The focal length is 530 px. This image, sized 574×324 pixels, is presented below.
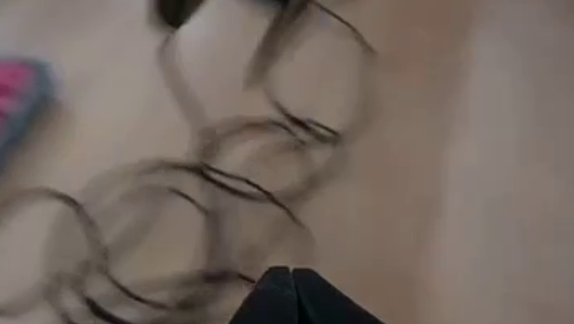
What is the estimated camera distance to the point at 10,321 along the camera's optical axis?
0.251 meters

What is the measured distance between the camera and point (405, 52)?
0.398 metres

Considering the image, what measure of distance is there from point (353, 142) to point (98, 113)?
0.594ft

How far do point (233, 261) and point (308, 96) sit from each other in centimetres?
14.3

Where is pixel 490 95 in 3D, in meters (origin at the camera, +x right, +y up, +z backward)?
(0.131, 0.042, -0.357)

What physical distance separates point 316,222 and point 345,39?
18.2 cm

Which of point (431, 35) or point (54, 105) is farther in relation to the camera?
point (431, 35)

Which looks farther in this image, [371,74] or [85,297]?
[371,74]

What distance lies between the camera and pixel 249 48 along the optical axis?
41.9cm

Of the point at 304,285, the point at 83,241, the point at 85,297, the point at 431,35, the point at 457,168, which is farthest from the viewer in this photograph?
the point at 431,35

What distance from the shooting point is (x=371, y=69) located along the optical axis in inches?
15.19

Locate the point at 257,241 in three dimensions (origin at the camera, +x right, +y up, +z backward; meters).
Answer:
(-0.016, -0.043, -0.280)

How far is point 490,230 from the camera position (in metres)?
0.278

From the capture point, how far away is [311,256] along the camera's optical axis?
0.892ft

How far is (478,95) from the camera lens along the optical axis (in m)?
0.358

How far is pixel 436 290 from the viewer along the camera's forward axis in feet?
0.830

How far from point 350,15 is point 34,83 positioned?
0.249 metres

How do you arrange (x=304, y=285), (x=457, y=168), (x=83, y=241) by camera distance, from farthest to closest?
(x=457, y=168), (x=83, y=241), (x=304, y=285)

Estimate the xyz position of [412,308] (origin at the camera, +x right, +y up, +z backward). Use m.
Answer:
(0.058, -0.069, -0.247)

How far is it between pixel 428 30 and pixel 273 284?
361 millimetres

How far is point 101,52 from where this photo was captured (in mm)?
429

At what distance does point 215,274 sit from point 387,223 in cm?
9.5

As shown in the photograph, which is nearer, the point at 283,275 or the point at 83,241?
the point at 283,275
